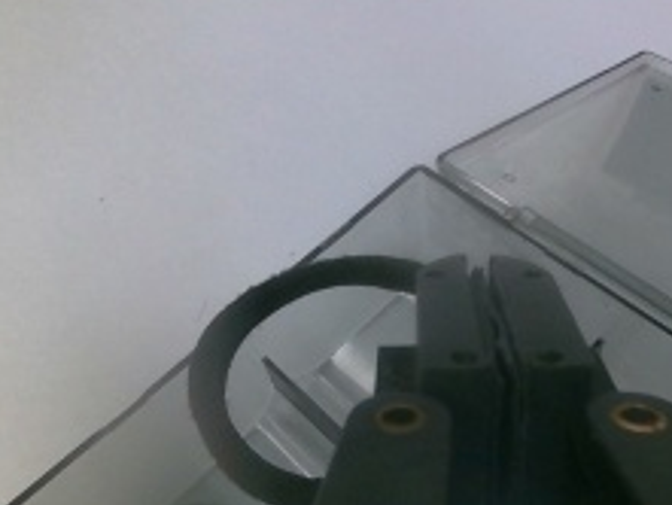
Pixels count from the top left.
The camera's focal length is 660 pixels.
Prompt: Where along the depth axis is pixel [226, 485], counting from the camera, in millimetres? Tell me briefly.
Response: The depth is 172 mm.

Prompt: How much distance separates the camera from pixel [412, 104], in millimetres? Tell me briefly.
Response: About 244 mm from the camera.

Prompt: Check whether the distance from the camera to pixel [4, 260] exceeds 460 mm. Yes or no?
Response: no

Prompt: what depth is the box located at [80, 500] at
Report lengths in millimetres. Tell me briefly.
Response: Somewhere near 146 mm.

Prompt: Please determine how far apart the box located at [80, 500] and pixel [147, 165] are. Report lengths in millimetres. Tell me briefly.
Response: I get 135 mm.

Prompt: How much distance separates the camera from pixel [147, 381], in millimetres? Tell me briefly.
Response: About 197 mm.

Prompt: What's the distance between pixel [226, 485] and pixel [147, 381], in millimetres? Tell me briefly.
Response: 42 mm or so.

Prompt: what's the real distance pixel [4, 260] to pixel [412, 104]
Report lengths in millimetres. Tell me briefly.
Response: ~150 mm

